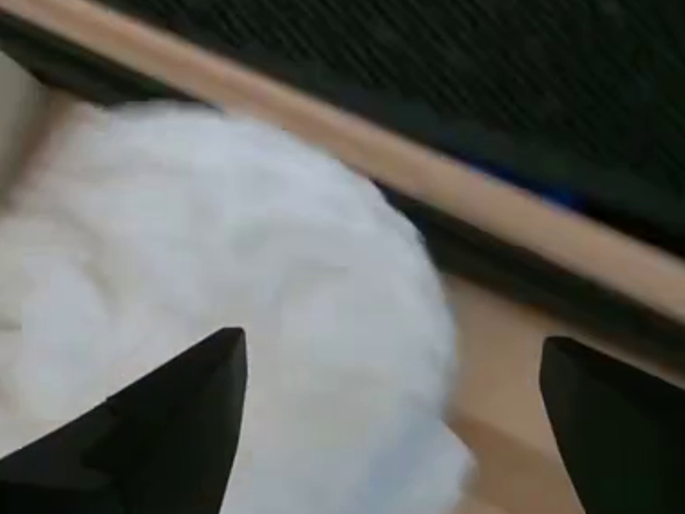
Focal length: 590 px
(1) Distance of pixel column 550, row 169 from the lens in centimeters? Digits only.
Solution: 38.9
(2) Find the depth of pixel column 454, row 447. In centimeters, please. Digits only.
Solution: 22.2
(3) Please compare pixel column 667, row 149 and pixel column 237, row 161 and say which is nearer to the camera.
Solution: pixel column 237, row 161
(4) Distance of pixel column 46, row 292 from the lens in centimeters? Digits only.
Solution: 22.1
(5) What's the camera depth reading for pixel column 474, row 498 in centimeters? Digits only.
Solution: 23.1
